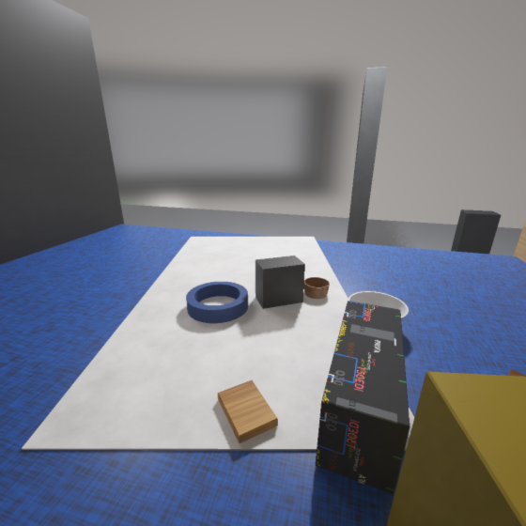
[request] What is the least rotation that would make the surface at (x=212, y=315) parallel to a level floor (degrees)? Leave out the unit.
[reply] 89
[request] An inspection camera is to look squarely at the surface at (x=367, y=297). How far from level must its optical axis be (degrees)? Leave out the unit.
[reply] 28
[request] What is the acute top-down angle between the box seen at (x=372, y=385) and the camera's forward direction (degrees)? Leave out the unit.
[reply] 21
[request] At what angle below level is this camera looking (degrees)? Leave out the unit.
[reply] 21
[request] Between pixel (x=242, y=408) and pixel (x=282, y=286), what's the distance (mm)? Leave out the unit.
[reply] 229
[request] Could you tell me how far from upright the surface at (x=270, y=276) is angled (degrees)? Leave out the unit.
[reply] 0
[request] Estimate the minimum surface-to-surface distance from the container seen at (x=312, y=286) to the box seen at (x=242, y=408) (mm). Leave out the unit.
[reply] 231
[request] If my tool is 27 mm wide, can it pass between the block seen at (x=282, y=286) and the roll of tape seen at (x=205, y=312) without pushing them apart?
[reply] No
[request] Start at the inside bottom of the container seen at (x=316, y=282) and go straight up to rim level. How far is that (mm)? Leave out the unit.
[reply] 20
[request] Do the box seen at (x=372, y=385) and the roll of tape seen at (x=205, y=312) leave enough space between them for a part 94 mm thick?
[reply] Yes
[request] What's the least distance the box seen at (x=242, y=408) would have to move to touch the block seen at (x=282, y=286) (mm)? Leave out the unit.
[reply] 172
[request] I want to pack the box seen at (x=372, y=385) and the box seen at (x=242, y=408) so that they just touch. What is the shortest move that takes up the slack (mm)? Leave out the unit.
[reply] 42
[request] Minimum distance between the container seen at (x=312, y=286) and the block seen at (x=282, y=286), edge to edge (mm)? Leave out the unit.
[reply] 13
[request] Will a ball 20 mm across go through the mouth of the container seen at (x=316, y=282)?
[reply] Yes
